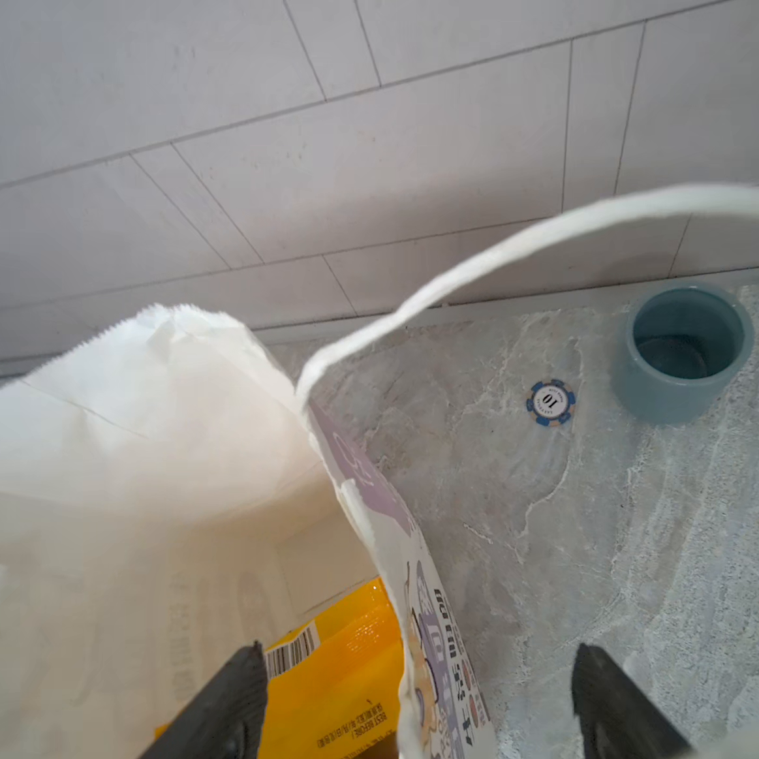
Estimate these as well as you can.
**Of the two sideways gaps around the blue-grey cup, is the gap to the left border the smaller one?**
no

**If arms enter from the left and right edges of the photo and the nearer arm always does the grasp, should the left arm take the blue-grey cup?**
no

